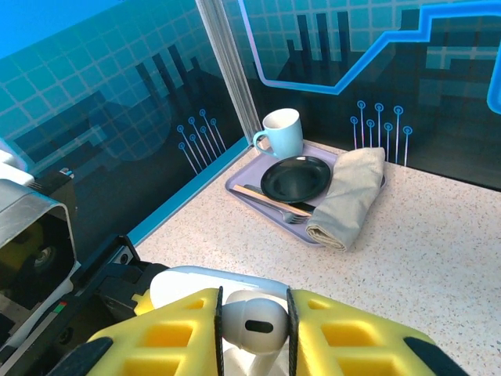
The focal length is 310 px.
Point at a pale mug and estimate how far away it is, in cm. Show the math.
Position in the image: (282, 134)
Opposite edges: (252, 138), (301, 130)
Span in pixels = √((301 − 252)² + (138 − 130)²) = 50 px
Physical span ≈ 11.0 cm
Distance = focal length × physical span ÷ span in pixels = 310 × 11.0 ÷ 50 = 68.2 cm
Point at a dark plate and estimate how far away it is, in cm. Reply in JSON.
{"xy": [295, 178], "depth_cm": 67.2}
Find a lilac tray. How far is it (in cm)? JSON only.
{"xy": [244, 178], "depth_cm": 73.1}
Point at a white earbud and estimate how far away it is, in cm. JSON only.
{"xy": [250, 323], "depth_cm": 8.4}
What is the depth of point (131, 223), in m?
0.738
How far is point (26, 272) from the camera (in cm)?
11.2
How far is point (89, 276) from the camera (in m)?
0.149
